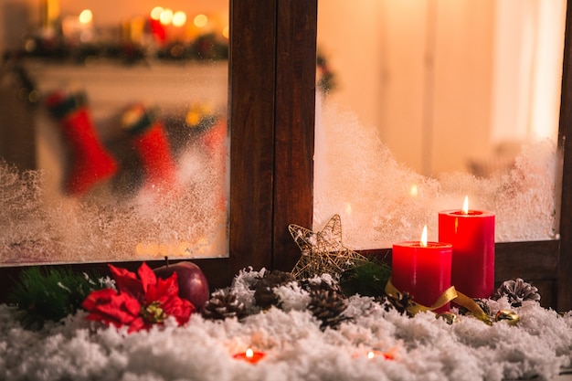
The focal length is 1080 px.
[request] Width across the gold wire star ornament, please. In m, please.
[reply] 0.10 meters wide.
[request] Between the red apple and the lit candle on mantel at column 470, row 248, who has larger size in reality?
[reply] Probably the lit candle on mantel.
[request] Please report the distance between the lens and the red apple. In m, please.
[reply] Close to 1.33 meters.
